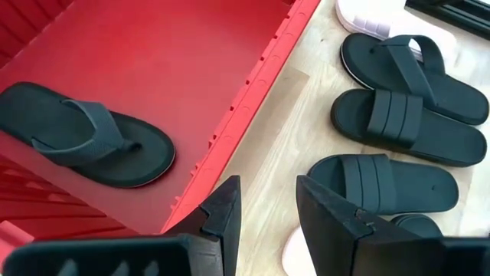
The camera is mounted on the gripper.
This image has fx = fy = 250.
1. Along the viewing direction, how far away is the black slide near x=381, y=117 in centimeters? No need to be exact.
39 cm
2. Let me know the depth of the strap near x=393, y=126. Answer in centimeters. No need to be exact.
39 cm
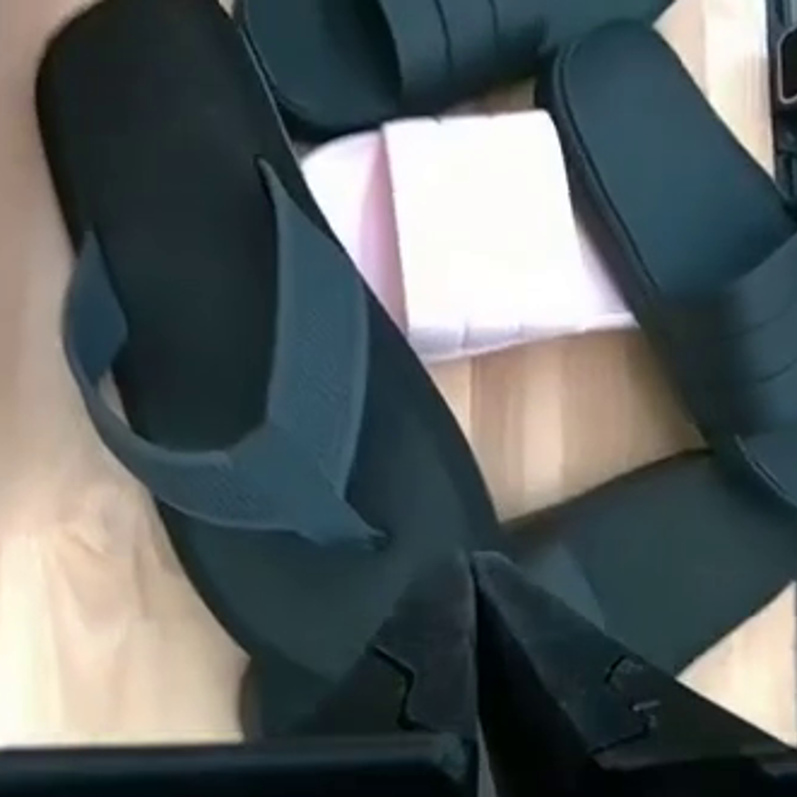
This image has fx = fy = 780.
3. Along the viewing direction, how far away is the pink slide near x=437, y=189 in centimeters? No need to be exact.
31 cm
4. Let me know the depth of the strap near x=465, y=39. Answer in centimeters. No need to be exact.
31 cm
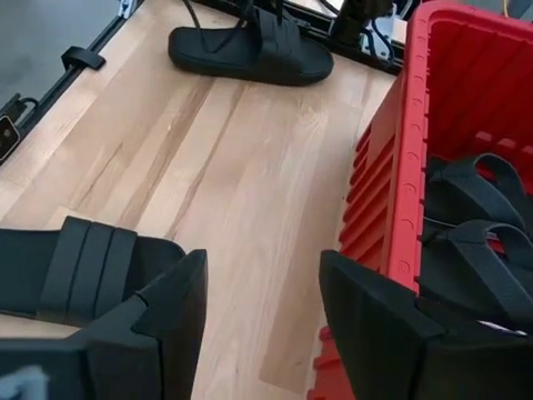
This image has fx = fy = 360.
5. Along the viewing direction, how far away is the black slide there near x=496, y=287 in centimeters? No need to be exact.
39 cm
